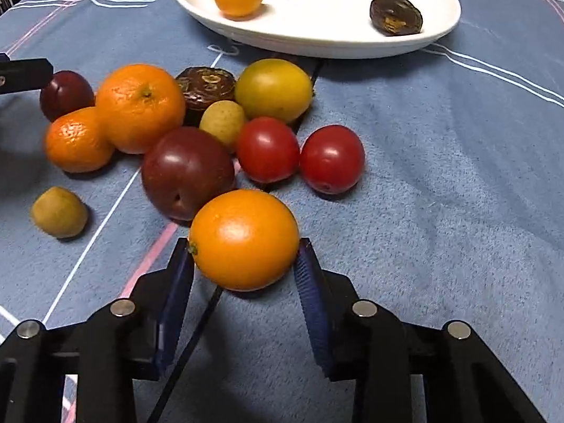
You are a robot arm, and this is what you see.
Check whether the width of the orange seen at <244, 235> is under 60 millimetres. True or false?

True.

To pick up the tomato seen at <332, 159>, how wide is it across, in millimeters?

Roughly 29 millimetres.

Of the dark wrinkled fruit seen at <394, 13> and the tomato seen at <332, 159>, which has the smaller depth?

The tomato.

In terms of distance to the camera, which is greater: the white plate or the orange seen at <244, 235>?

The white plate.

